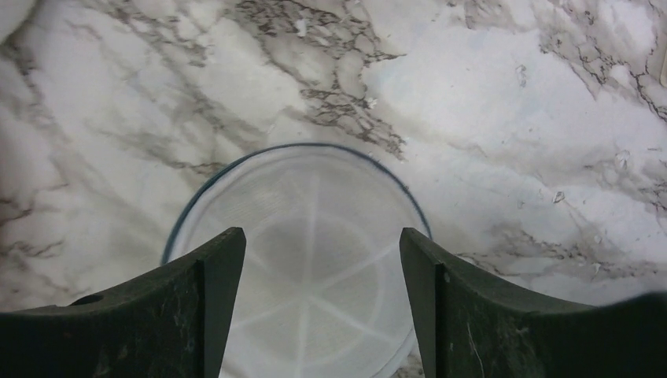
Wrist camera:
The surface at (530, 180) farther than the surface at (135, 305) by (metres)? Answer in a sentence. With the surface at (135, 305) set to zero depth, the surface at (530, 180) sits at 0.140 m.
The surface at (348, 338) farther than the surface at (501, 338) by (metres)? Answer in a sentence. With the surface at (501, 338) set to zero depth, the surface at (348, 338) sits at 0.152 m.
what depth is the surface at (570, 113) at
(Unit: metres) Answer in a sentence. From the lens, the surface at (570, 113) is about 0.201 m away.
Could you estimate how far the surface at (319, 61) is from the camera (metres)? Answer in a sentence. The estimated depth of the surface at (319, 61) from the camera is 0.187 m.
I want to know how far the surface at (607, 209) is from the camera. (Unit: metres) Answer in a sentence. The surface at (607, 209) is at a depth of 0.215 m.
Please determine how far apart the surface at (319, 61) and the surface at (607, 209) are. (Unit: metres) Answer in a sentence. The actual distance between the surface at (319, 61) and the surface at (607, 209) is close to 0.202 m.
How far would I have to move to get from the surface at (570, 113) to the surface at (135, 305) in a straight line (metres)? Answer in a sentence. The surface at (135, 305) lies at a distance from the surface at (570, 113) of about 0.235 m.
